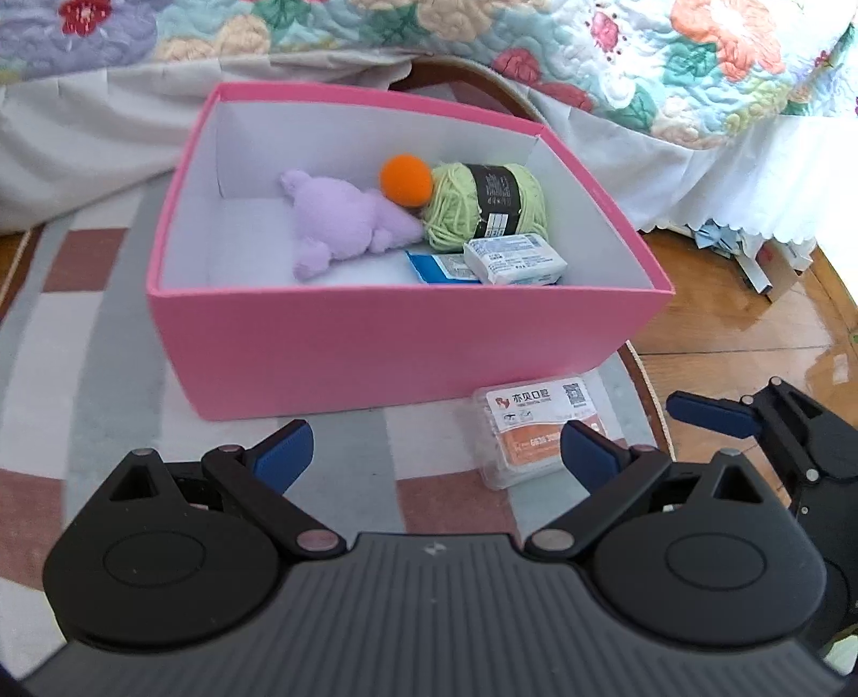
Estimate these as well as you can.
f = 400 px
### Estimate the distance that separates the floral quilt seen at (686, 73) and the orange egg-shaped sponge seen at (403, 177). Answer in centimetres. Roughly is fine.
32 centimetres

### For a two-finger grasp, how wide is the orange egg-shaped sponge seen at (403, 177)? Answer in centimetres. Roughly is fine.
4 centimetres

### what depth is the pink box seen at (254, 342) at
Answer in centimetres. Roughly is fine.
15 centimetres

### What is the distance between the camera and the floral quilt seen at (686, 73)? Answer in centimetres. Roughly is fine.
28 centimetres

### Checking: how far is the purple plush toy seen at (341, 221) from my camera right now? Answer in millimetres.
273 millimetres

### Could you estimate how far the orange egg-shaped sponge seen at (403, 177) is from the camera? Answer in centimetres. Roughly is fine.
29 centimetres

